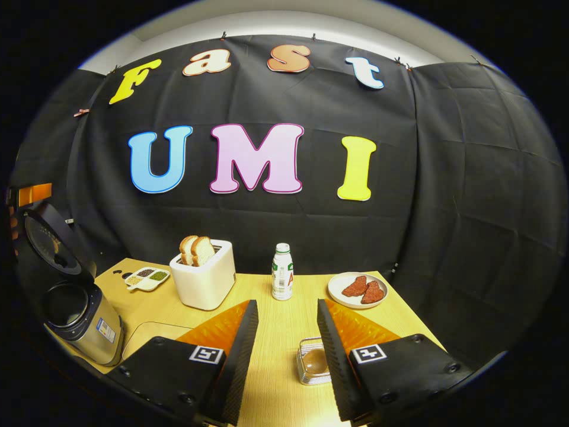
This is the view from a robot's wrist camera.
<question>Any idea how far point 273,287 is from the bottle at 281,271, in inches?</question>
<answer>Point 273,287 and the bottle at 281,271 are 3.0 in apart.</answer>
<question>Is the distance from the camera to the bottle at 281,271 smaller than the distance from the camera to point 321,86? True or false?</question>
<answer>true</answer>
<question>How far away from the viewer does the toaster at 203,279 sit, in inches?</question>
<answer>Looking through the camera, the toaster at 203,279 is about 17.0 in away.</answer>
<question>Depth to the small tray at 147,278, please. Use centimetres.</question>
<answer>The small tray at 147,278 is at a depth of 52.7 cm.</answer>
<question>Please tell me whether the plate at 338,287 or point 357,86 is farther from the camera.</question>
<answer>In terms of distance to the camera, between the plate at 338,287 and point 357,86 the larger belongs to point 357,86.</answer>
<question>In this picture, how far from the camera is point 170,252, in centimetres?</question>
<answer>Measured from the camera, point 170,252 is 72.3 cm away.</answer>
